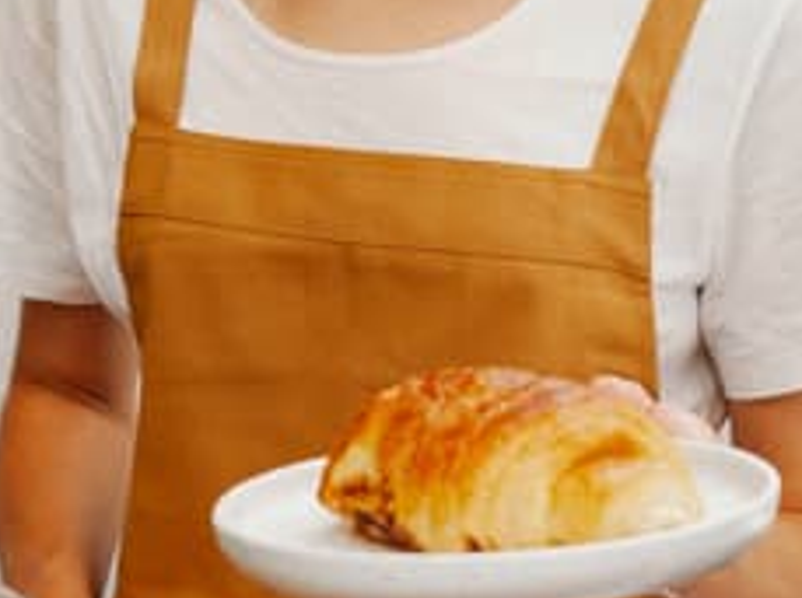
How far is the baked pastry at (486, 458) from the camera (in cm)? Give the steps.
Opposite edges: (322, 467), (690, 467)
Real size: about 12.3 cm
Apparent size = 690 - 322 = 368 px
Focal length: about 3170 px
Depth = focal length * real size / apparent size = 3170 * 12.3 / 368 = 106.0 cm
